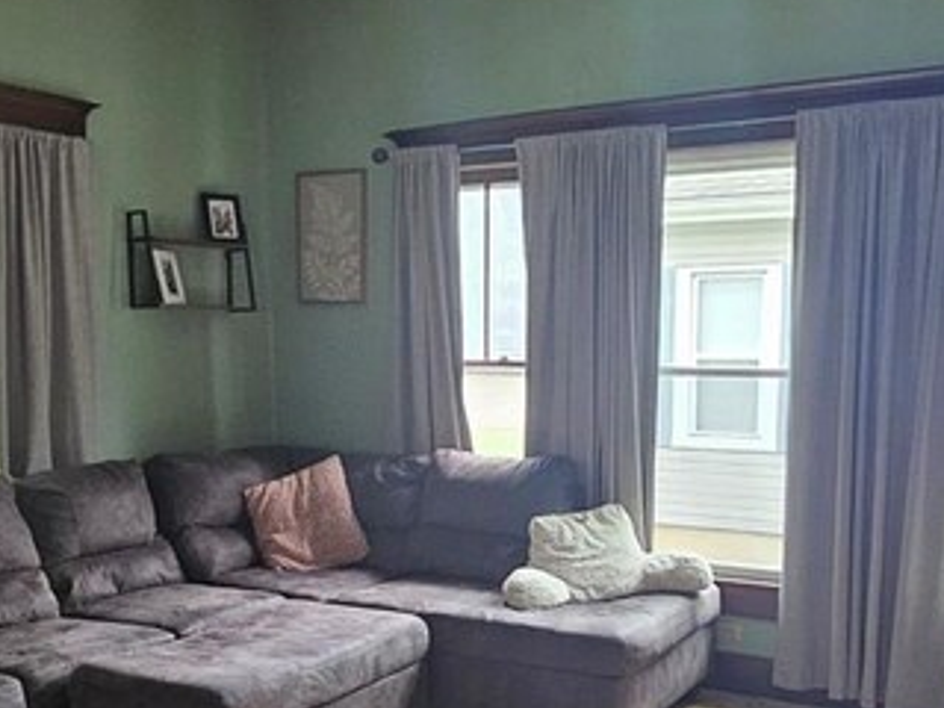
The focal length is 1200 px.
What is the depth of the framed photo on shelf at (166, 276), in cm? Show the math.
Edge pixels: (162, 248), (174, 306)
Actual size ≈ 25.3 cm
Size in pixels = √((174 − 162)² + (306 − 248)²) = 59 px
Distance = focal length × actual size / size in pixels = 1200 × 25.3 / 59 = 514.6 cm
